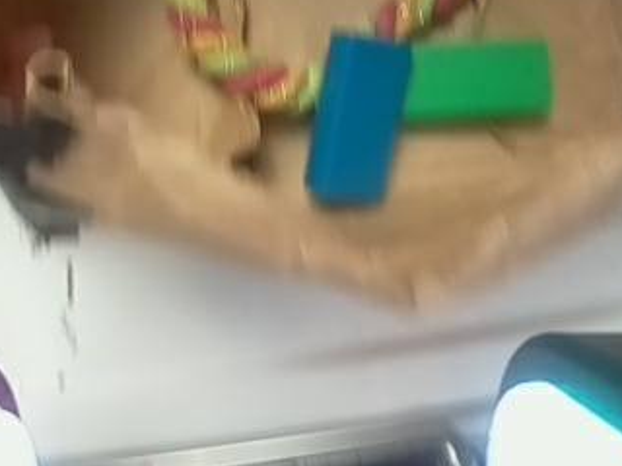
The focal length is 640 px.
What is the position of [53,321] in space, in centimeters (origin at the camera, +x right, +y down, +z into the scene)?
(-11.9, 4.2, 29.1)

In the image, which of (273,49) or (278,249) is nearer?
(278,249)

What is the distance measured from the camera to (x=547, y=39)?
271mm

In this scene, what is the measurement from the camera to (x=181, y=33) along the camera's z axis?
235 millimetres

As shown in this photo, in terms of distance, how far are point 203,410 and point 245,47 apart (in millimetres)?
162

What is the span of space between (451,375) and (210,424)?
0.109m

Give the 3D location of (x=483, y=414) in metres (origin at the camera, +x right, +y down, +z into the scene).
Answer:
(0.075, 0.079, 0.293)

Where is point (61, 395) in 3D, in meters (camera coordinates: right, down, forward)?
(-0.115, 0.076, 0.293)

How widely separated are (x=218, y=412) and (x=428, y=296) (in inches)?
6.75

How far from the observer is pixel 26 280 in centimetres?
29.0

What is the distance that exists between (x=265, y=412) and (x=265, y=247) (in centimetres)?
16.2

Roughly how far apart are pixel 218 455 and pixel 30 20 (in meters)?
0.208

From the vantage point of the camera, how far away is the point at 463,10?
0.268m

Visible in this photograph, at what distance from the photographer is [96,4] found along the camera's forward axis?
251 mm

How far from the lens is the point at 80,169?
15.4 centimetres

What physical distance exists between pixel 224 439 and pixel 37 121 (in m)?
0.193

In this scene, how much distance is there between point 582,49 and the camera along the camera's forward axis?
0.272 meters

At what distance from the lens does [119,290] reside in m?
0.290

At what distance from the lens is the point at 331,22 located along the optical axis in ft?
0.862

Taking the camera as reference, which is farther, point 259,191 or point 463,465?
point 463,465
